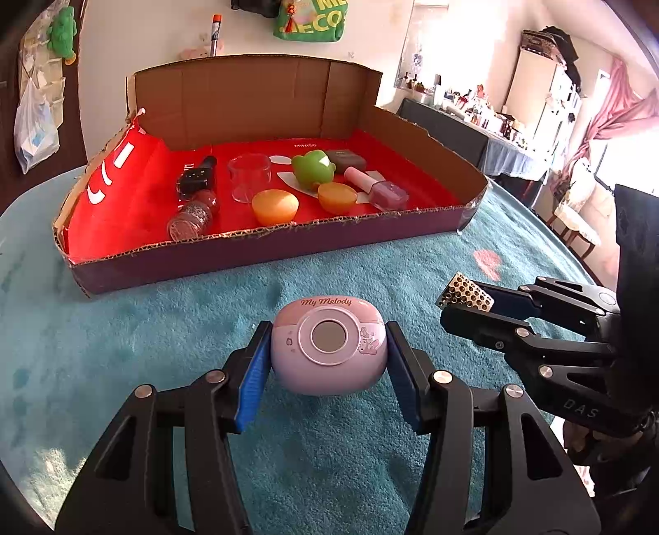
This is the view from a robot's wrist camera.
how wide would u say the rounded pink case at pixel (328, 348) is
I need it in inches. A rough figure will do. Number only.
2
How far does the camera sit from the cardboard box at pixel (225, 99)? I need it in inches. A rough figure will do. Number only.
11
Where along the depth axis is the rounded pink case at pixel (328, 348), counting from the camera? I need it in inches. A rough figure will do. Number only.
4
